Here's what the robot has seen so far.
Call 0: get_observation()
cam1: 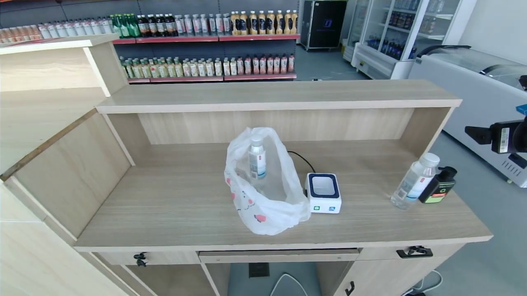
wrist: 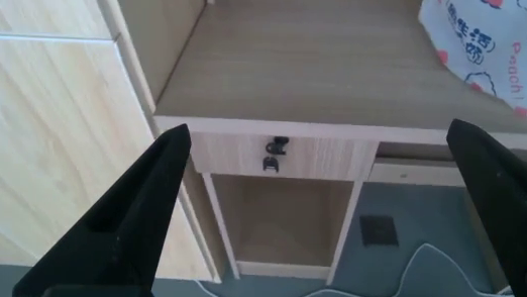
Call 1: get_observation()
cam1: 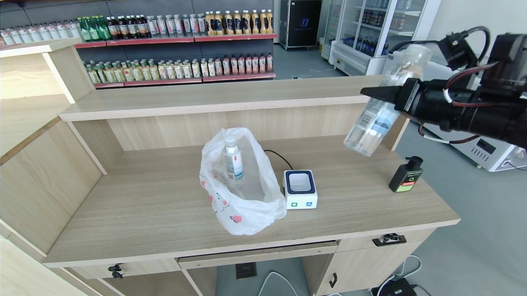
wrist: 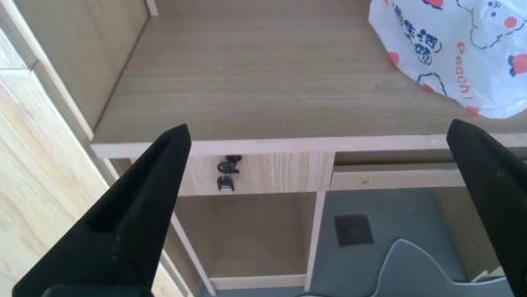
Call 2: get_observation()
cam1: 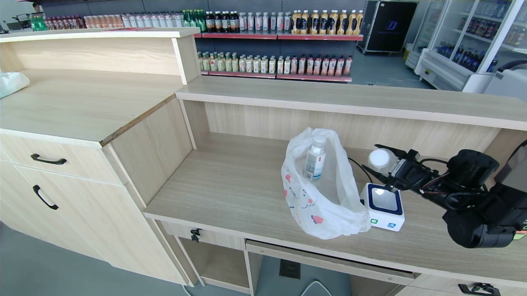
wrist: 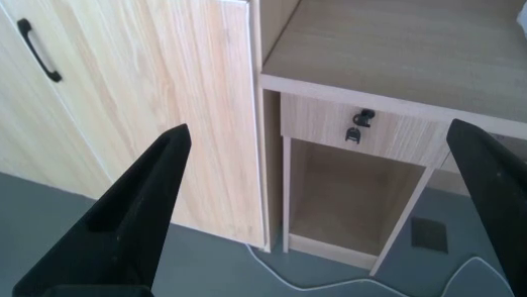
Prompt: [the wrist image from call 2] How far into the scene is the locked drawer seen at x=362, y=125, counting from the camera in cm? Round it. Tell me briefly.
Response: The depth is 51 centimeters.

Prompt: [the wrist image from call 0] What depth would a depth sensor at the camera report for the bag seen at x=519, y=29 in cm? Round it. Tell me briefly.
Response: Around 37 centimeters.

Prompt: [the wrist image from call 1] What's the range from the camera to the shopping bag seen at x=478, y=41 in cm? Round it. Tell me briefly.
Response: Maybe 36 centimeters.

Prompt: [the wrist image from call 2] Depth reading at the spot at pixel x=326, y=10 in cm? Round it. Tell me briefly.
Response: About 63 centimeters.

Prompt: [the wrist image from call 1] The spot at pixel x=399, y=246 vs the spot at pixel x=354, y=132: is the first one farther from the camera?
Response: Yes.

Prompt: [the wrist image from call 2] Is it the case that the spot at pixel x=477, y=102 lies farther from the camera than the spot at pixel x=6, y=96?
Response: No.

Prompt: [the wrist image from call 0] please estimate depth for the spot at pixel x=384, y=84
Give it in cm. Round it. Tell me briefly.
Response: About 48 centimeters.

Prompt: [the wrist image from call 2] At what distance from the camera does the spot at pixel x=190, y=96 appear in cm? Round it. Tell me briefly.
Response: 62 centimeters or so.

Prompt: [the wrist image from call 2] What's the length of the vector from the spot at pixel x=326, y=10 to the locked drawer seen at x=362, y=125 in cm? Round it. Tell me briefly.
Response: roughly 26 centimeters

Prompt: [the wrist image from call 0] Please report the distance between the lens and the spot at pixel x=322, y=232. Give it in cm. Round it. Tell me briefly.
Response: 96 centimeters, roughly.

